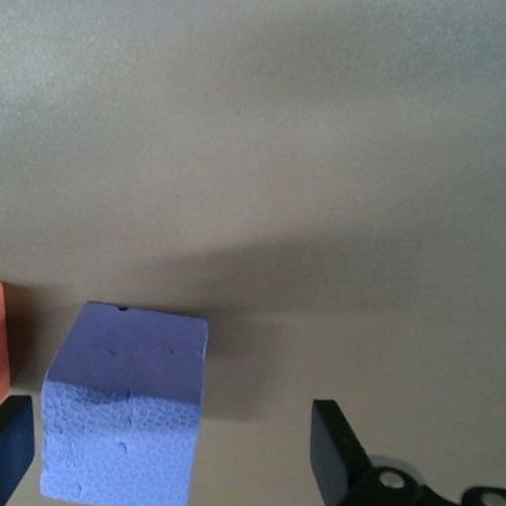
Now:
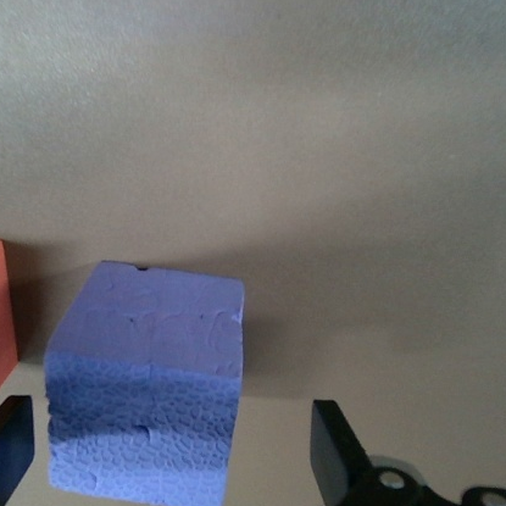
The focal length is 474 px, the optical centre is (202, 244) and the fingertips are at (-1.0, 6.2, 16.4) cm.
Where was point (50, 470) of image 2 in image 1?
[42, 480]
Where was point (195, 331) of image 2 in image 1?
[166, 363]
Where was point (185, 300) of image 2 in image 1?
[158, 337]
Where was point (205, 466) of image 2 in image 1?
[172, 476]
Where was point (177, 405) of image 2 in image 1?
[149, 425]
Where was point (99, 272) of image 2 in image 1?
[86, 312]
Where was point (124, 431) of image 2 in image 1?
[106, 447]
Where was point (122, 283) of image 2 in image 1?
[105, 322]
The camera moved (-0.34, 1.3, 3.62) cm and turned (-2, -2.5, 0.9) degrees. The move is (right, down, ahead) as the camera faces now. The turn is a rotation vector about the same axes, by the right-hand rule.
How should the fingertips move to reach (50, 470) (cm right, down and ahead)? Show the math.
In image 1: (42, 480)
Lens distortion: small, but the shift is too small to rely on once the turn is undone
Depth ≈ 15.4 cm
Right of the camera = (x - centre x) · depth / focal length = (50 - 202) · 15.4 / 474 = -4.9 cm
Down from the camera = (y - centre y) · depth / focal length = (470 - 244) · 15.4 / 474 = 7.3 cm
Offset = (right, down, depth) - fingertips = (-4.9, 7.3, 15.4) - (-1.0, 6.2, 16.4) = (-3.9, 1.1, -1.0) cm
Would the fingertips close on that exact spot? maybe
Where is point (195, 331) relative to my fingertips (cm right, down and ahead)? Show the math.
In image 1: (166, 363)
Lens distortion: small
Without the rotation = (166, 363) rotated by (2, 2.5, -0.9) degrees = (189, 346)
Shift in y = 346 - 331 = 15 px
Pixels from centre = 346 - 244 = 102 px
Depth = (focal length · move down - pixels from centre · move ahead) / shift = (474 · 1.3 - 102 · 3.62) / 15 = (616.2 - 369.24) / 15 = 246.96 / 15 = 16.5 cm
Right of the camera = (x - centre x) · depth / focal length = (195 - 202) · 16.5 / 474 = -0.2 cm
Down from the camera = (y - centre y) · depth / focal length = (331 - 244) · 16.5 / 474 = 3.0 cm
Offset = (right, down, depth) - fingertips = (-0.2, 3.0, 16.5) - (-1.0, 6.2, 16.4) = (0.8, -3.2, 0.1) cm
Would the fingertips close on that exact spot? no
